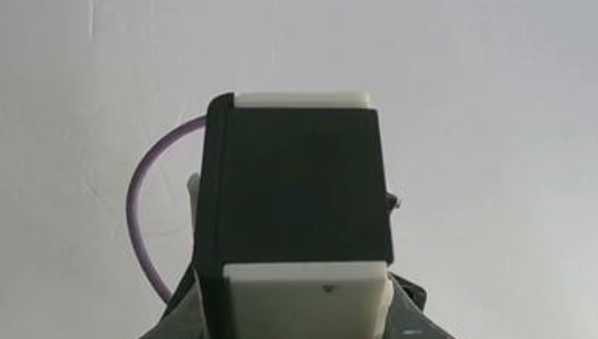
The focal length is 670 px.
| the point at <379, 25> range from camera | 0.831m |
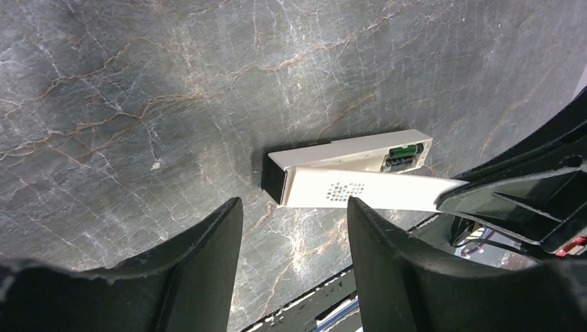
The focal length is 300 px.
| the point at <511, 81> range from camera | 0.365m |
